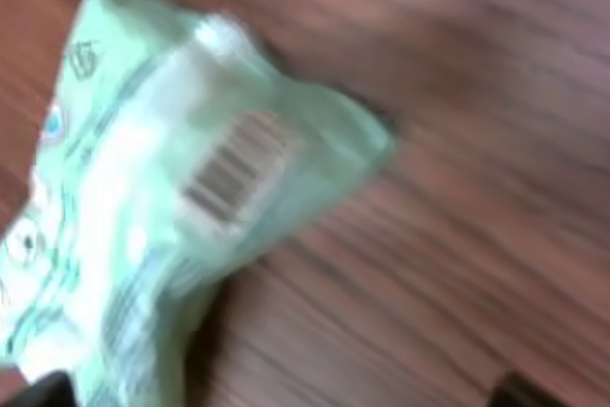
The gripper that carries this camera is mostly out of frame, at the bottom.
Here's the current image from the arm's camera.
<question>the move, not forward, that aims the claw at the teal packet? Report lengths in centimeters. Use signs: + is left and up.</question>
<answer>[1.7, 2.9]</answer>
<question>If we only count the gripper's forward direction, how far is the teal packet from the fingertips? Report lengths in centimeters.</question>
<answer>4.5</answer>
